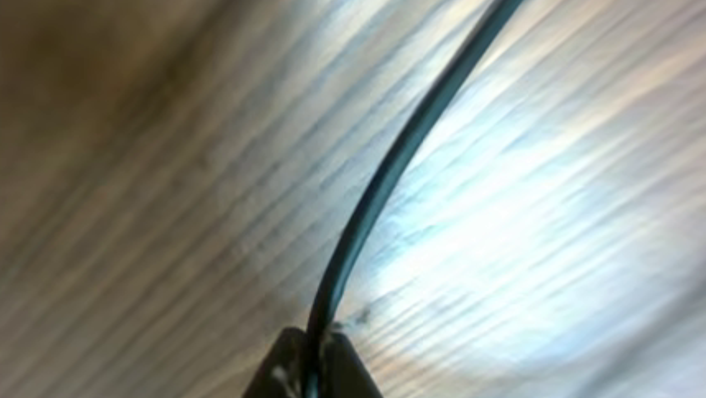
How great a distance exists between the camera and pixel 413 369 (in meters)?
0.178

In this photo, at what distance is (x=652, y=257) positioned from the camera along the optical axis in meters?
0.174

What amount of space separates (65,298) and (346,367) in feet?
0.317

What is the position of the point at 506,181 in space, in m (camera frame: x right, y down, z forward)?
(0.041, -0.005, 0.148)

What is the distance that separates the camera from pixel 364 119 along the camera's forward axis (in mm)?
130

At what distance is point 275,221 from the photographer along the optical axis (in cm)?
13.9

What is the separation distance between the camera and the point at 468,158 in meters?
0.142

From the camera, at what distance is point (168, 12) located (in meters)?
0.108

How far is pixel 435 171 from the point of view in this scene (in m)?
0.142

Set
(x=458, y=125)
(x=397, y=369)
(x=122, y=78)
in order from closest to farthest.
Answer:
(x=122, y=78), (x=458, y=125), (x=397, y=369)

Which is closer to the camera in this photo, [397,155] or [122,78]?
[122,78]

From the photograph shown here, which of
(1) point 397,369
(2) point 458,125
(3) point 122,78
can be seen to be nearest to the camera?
(3) point 122,78

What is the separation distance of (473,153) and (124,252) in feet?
0.307

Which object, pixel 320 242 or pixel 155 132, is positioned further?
pixel 320 242

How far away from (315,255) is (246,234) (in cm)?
2.0

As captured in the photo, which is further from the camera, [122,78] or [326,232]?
[326,232]

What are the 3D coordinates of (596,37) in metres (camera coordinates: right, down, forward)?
(0.059, -0.040, 0.131)

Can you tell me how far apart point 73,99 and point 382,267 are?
3.58 inches

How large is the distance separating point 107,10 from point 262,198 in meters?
0.056

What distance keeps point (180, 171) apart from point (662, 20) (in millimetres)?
124

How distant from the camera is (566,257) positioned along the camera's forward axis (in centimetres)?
16.6

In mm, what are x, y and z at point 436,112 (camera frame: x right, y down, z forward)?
(21, -22, 133)

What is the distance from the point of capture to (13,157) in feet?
0.383
